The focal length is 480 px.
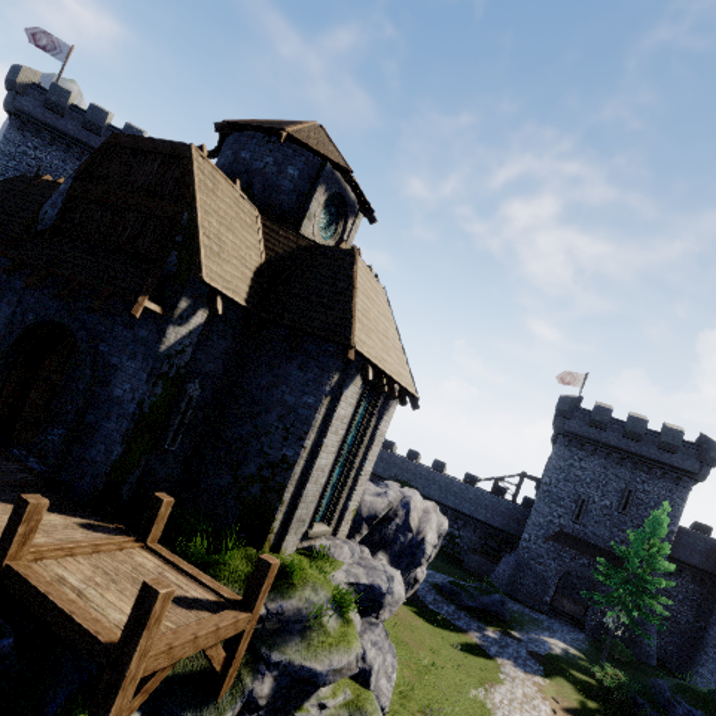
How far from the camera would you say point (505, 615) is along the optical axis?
1111 inches

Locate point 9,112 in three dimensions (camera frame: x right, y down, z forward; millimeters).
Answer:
(-24590, -17148, 34696)

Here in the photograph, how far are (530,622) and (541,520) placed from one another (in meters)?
9.22

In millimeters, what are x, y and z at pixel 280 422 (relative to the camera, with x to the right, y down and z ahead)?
(-2098, 1777, 12756)

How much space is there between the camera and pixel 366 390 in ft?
48.2

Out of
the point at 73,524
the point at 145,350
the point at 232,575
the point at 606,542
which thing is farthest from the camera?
the point at 606,542

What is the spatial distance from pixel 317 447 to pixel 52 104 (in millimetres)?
36492

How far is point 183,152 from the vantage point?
1224 centimetres

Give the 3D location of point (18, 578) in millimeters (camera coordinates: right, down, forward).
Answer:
(-5344, 3487, 7222)

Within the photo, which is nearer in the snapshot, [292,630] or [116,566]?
[116,566]

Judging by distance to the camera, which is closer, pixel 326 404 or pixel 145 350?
pixel 145 350

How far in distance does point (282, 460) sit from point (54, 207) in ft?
31.2

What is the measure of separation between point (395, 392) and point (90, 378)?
28.8 feet

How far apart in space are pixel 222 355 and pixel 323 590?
6.67 metres

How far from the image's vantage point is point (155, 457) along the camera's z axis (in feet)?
39.2

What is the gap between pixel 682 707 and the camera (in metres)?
20.2

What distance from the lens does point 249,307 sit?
41.5 feet

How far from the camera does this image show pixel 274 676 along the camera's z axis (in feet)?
30.9

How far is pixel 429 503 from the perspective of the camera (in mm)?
20249

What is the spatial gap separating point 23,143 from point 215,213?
32.6 m

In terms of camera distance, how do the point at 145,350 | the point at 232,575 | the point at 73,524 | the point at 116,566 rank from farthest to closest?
the point at 145,350
the point at 232,575
the point at 73,524
the point at 116,566

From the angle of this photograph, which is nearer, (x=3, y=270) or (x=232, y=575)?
(x=232, y=575)

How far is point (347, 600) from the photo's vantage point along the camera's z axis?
11379 millimetres
